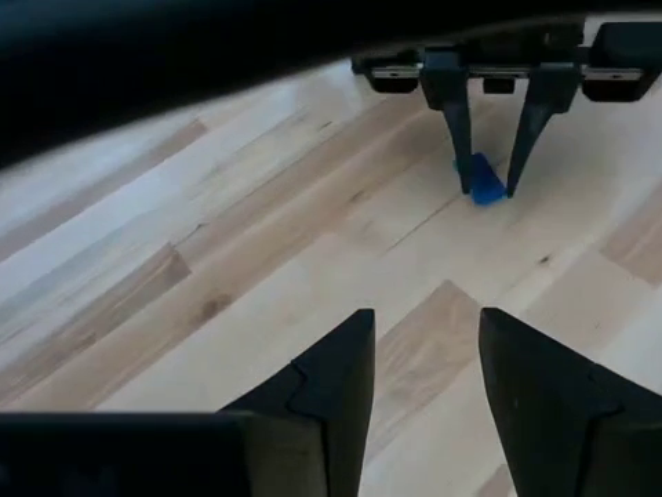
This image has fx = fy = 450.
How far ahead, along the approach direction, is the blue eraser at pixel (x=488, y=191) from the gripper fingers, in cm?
20.1cm or so.
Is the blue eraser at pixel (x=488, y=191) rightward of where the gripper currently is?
yes
